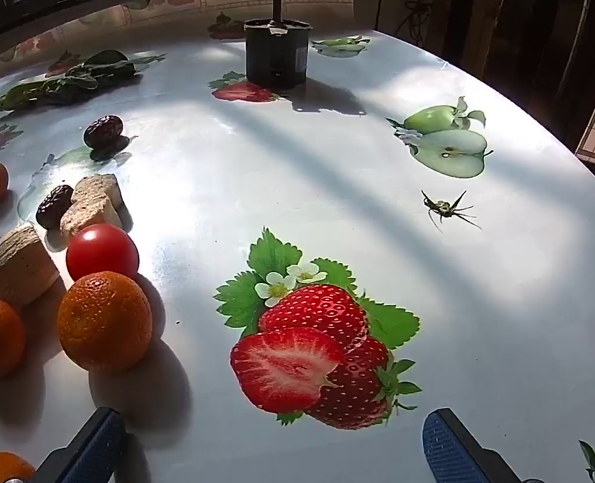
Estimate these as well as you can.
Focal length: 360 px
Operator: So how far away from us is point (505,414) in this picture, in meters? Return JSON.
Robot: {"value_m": 0.108}
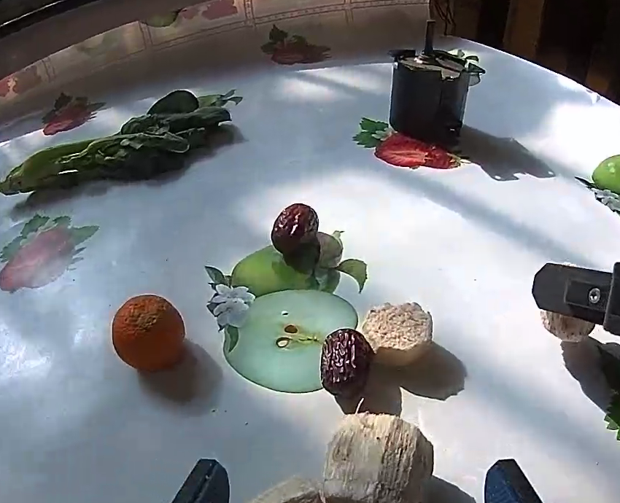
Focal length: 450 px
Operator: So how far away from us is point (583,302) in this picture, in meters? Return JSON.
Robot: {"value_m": 0.131}
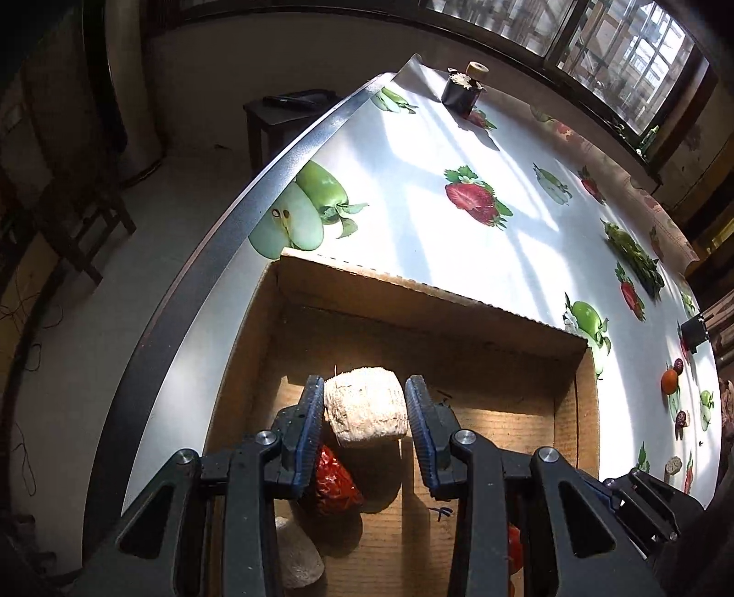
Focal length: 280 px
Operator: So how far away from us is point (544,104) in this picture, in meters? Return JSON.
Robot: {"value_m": 0.710}
